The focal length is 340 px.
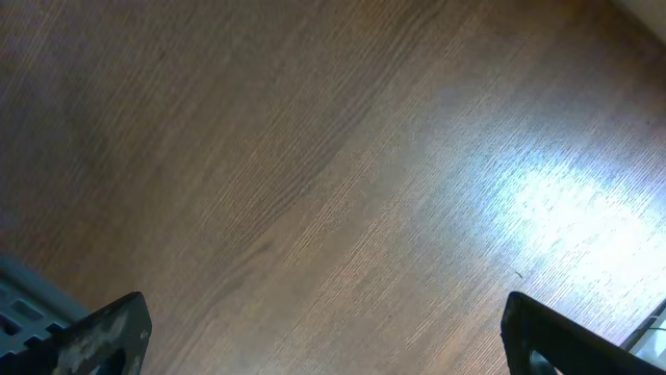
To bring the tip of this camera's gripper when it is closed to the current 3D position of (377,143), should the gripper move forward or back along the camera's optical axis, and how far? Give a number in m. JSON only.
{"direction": "forward", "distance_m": 0.230}

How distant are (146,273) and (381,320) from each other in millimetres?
248

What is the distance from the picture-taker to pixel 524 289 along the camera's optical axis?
1.162 ft

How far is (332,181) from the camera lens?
330 mm

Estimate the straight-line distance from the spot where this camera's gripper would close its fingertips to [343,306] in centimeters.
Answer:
27.4

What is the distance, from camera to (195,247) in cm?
33.8

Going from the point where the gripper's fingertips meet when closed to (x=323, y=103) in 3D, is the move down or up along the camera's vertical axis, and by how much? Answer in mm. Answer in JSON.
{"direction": "up", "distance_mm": 112}

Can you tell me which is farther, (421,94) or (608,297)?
(608,297)

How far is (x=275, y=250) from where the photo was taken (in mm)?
341

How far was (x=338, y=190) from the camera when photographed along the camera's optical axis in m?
0.332

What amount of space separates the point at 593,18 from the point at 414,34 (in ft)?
0.546

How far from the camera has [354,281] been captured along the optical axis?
349 mm

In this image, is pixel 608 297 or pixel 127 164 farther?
pixel 608 297

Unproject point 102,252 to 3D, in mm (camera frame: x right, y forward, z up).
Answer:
(-229, 337, -67)

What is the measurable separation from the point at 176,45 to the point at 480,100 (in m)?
0.287

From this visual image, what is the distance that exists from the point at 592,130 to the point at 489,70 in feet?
0.395

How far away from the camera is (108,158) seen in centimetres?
32.1

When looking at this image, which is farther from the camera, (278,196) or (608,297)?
(608,297)

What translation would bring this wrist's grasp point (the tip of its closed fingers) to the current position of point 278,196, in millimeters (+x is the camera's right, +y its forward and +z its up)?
(-50, 237, 25)

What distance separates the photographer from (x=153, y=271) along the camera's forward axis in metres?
0.342

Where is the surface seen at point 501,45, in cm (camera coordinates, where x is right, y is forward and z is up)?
(15.9, 31.1, 13.1)

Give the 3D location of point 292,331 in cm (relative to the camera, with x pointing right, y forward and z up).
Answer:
(-3.9, 35.7, -15.4)

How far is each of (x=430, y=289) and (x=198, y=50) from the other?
1.069 feet

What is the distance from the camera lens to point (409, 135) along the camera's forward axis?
324 mm

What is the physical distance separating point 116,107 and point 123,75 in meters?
0.031
